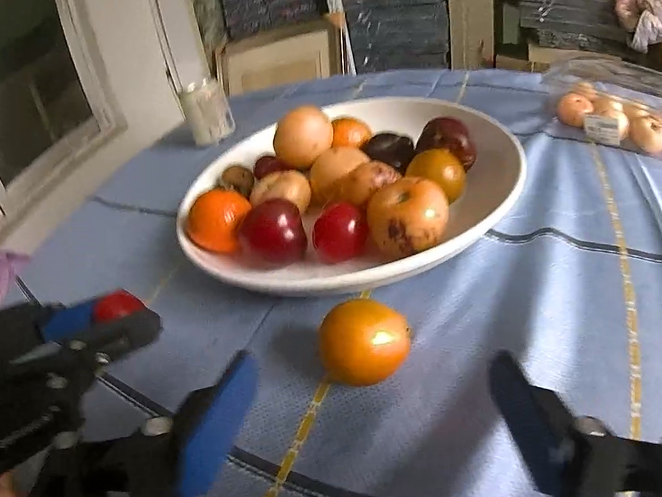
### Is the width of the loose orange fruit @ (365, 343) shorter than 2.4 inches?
Yep.

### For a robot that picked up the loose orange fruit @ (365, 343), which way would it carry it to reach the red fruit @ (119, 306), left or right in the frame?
Left.

